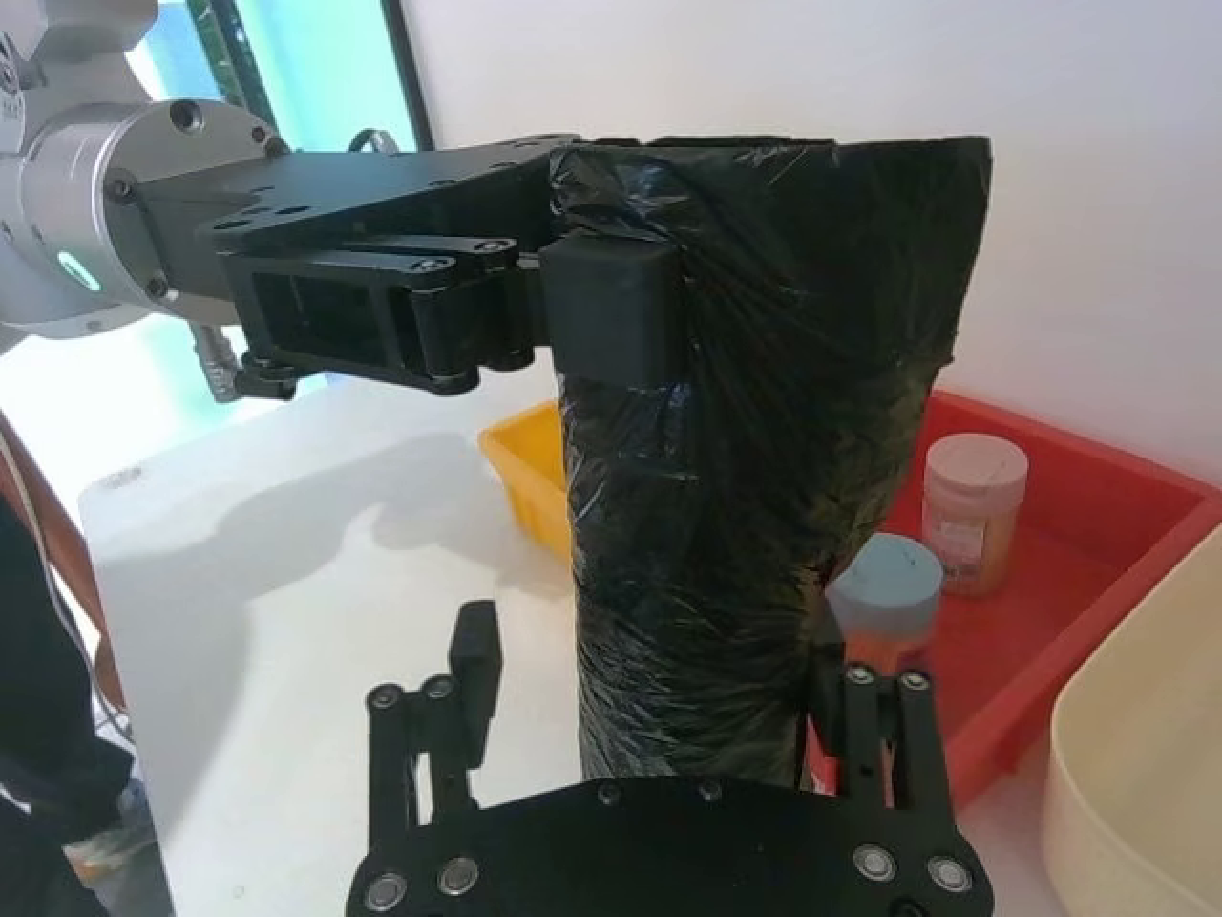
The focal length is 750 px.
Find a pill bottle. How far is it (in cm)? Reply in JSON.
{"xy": [884, 600], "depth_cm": 32.0}
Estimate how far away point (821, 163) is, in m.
0.087
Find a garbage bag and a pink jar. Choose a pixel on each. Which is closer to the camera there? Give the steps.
Garbage bag: at (728, 486), depth ≈ 11.1 cm
Pink jar: at (974, 469), depth ≈ 38.9 cm
Compare the depths: 11.1 < 38.9
Closer to the camera: garbage bag
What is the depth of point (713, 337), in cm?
10.0
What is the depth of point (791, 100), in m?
0.501
